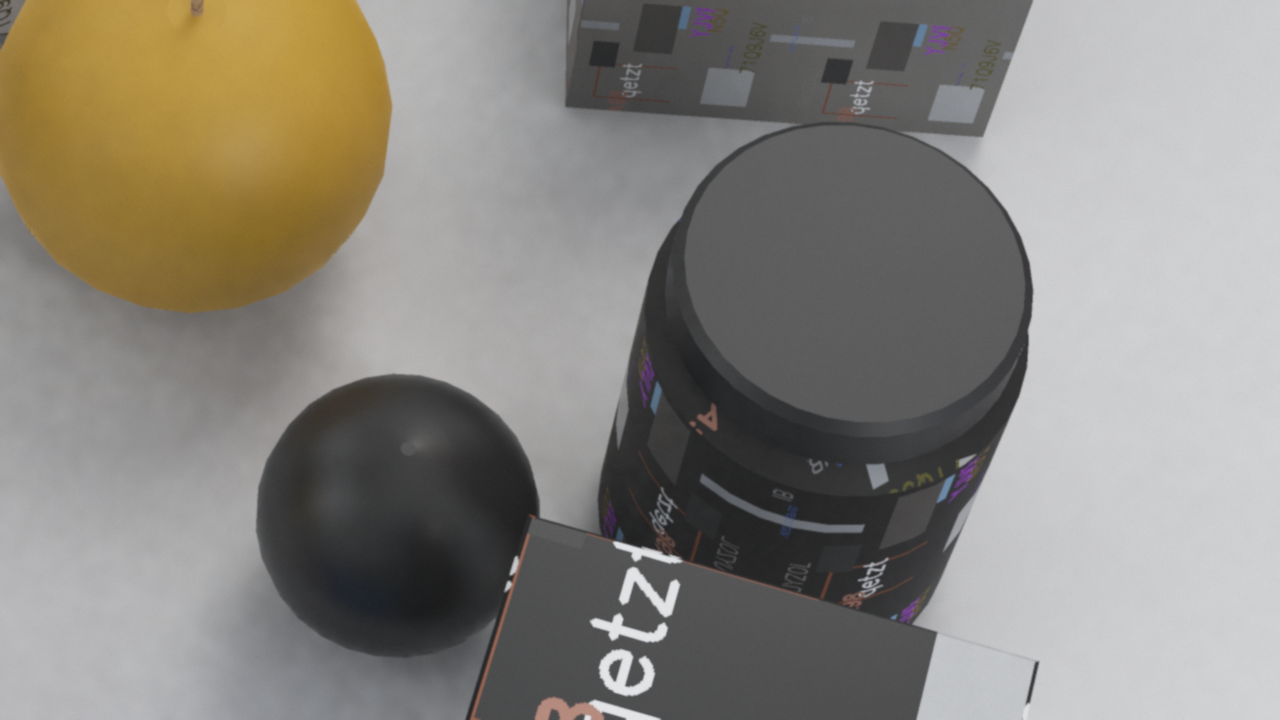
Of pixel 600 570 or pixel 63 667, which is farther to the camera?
pixel 63 667

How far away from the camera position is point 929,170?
74.5cm

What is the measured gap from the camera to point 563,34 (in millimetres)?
878

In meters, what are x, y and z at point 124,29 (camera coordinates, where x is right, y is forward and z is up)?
(-0.102, 0.776, 0.066)

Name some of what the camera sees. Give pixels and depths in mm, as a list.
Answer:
- jar (822,368): 721 mm

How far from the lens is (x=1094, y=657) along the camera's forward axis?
0.817 metres

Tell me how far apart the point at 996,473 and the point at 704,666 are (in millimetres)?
221

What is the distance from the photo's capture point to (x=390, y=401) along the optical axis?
2.510 ft

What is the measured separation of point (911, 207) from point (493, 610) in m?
0.117

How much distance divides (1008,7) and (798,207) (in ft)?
0.383

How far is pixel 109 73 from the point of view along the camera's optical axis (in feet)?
2.537

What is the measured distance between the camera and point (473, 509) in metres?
0.758

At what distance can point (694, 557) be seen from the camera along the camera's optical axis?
30.30 inches

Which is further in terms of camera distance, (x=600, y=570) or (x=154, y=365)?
(x=154, y=365)

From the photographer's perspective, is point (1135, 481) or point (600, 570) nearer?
point (600, 570)

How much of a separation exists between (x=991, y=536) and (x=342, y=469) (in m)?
0.151

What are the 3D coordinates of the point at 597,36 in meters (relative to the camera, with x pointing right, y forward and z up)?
(-0.009, 0.843, 0.070)

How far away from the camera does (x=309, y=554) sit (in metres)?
0.759
